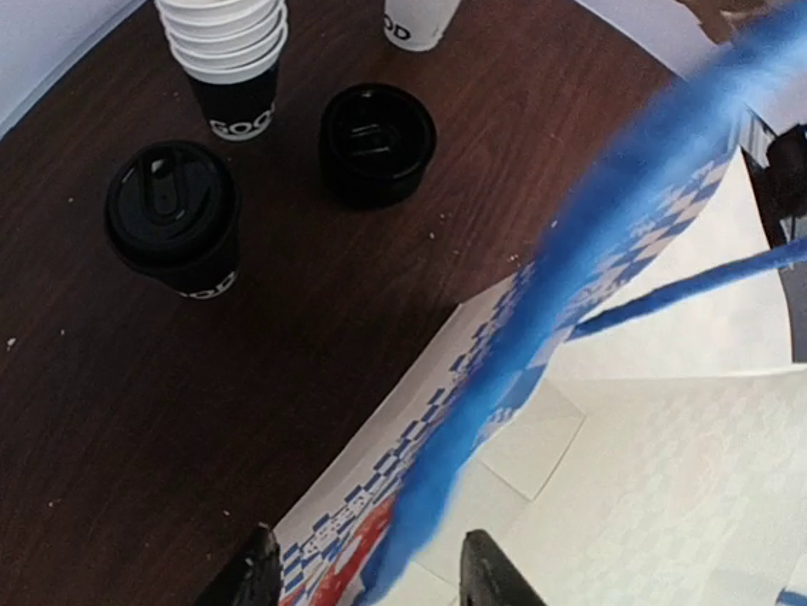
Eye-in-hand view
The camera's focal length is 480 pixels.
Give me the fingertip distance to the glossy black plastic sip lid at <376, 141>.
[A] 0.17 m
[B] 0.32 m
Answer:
B
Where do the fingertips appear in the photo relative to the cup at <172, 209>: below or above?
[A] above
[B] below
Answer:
B
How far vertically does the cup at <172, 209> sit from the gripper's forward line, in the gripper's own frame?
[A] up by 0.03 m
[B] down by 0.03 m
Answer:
A
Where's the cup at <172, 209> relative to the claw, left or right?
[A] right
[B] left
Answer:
B
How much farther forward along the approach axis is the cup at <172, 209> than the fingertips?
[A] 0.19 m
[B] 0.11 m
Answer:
A
